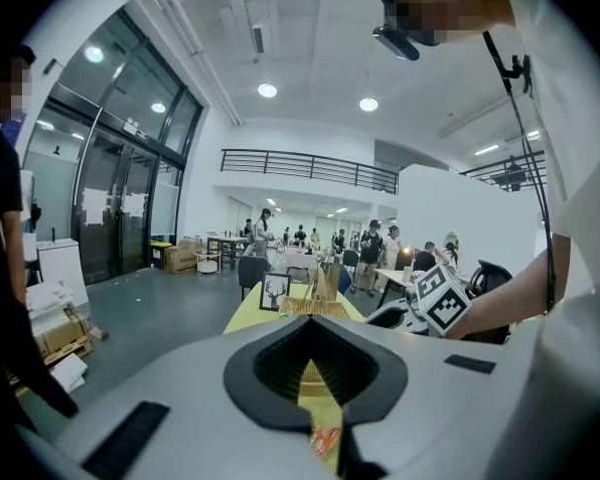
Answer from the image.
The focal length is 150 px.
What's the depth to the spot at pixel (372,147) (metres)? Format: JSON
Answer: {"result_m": 4.74}
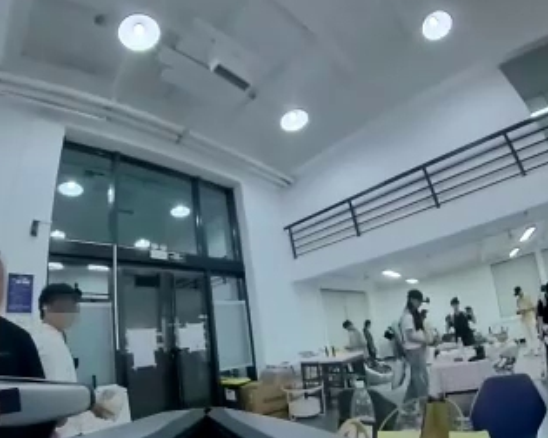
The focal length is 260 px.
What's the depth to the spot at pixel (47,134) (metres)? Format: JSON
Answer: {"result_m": 2.85}
